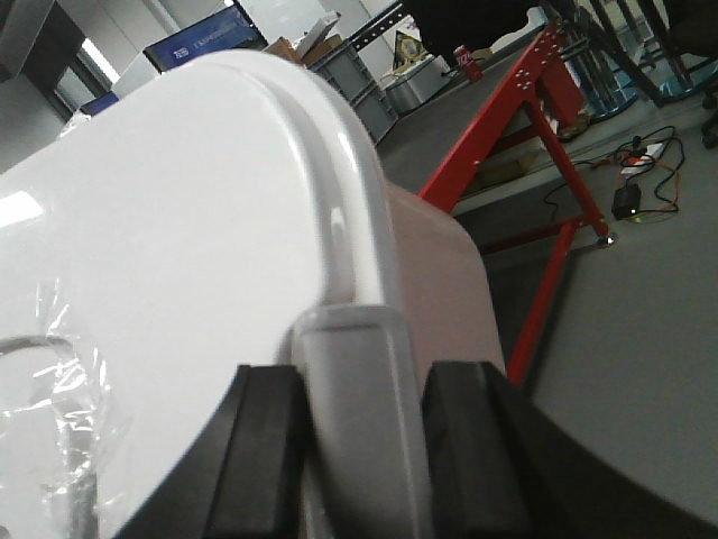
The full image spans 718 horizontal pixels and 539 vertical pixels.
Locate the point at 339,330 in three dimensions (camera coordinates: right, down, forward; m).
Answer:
(-0.004, 0.015, 0.105)

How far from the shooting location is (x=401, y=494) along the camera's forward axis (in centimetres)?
9.5

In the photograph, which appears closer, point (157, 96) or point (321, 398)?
point (321, 398)

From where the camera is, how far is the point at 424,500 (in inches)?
3.77

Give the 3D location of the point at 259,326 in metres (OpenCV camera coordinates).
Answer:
(-0.022, 0.017, 0.123)

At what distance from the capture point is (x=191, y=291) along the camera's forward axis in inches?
5.32

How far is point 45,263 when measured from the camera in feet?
0.60

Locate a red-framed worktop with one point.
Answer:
(528,125)

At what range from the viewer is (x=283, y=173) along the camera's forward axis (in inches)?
5.00

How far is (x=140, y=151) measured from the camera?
0.16 m

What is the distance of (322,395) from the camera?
0.322 feet

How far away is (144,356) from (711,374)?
123.1 centimetres

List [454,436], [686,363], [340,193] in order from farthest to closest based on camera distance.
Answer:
[686,363]
[340,193]
[454,436]

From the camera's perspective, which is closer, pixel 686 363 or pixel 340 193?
pixel 340 193

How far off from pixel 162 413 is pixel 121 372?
18mm

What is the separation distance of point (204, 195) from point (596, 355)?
52.92 inches

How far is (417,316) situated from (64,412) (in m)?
0.11

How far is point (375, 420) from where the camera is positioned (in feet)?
0.32
